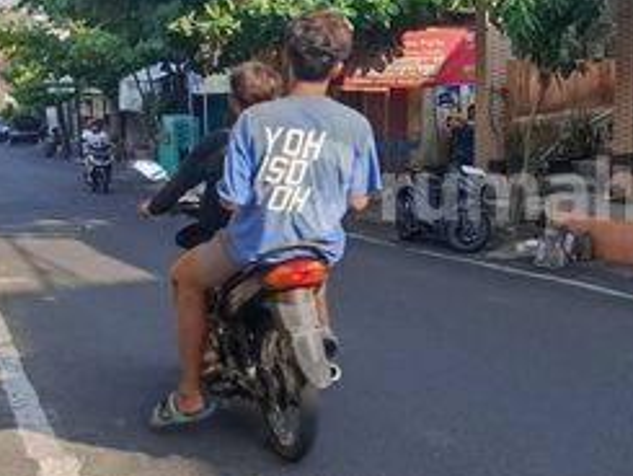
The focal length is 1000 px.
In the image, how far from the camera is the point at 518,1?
11.2m

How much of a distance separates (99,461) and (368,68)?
13.5 metres

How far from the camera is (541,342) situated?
22.0ft

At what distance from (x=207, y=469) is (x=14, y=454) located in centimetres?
99

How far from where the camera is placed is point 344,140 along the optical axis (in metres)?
4.43

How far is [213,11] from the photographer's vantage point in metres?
15.9

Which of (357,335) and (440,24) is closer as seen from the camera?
(357,335)

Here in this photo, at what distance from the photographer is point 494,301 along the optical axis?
27.8 feet

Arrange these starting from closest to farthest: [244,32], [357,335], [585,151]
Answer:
[357,335] → [585,151] → [244,32]

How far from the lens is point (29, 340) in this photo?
764cm

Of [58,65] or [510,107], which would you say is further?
[58,65]

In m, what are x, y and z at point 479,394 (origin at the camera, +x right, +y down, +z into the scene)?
(0.91, 0.86, 5.51)

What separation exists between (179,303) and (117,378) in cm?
155

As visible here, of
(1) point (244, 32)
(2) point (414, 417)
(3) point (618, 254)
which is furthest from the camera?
(1) point (244, 32)

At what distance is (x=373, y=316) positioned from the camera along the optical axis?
7.89 metres

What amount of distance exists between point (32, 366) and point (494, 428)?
10.6ft

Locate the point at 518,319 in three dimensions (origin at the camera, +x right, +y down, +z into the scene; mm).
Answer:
(1554, 629, 7598)

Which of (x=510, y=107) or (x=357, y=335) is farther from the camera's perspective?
(x=510, y=107)

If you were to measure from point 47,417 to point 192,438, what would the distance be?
0.94 metres

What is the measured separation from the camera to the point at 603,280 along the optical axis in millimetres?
9415

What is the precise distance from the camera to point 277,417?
4622 mm

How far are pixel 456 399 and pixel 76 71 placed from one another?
17.2m

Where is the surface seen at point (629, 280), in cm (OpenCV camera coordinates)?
(301, 42, 932)
